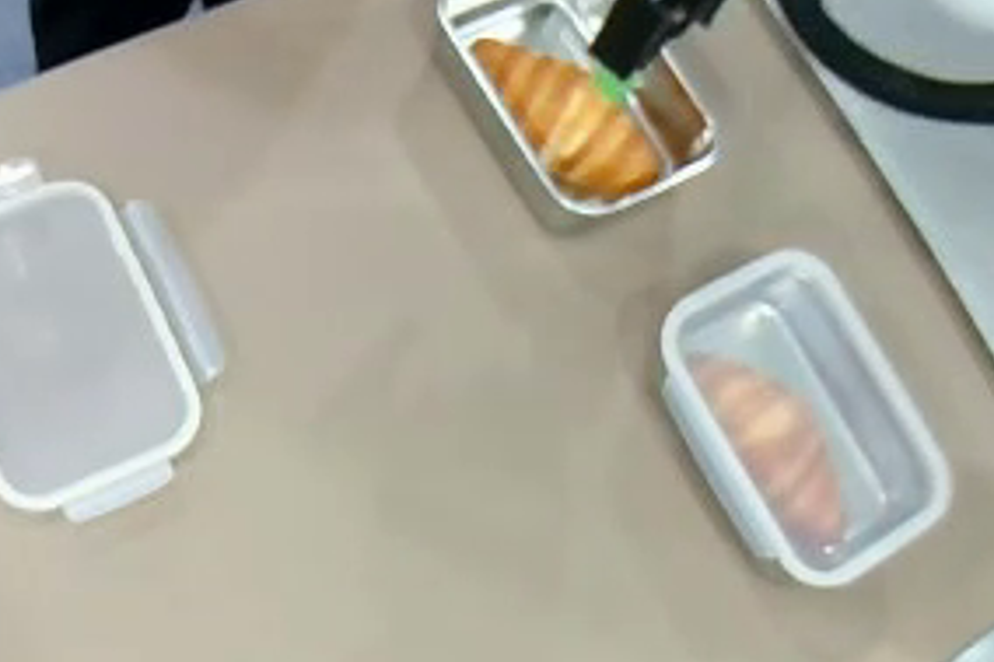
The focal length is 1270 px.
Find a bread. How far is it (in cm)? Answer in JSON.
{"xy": [589, 141], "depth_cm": 77.9}
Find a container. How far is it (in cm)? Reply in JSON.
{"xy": [778, 316], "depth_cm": 79.8}
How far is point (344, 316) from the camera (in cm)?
76.0
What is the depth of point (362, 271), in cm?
77.1
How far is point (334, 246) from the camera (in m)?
0.772
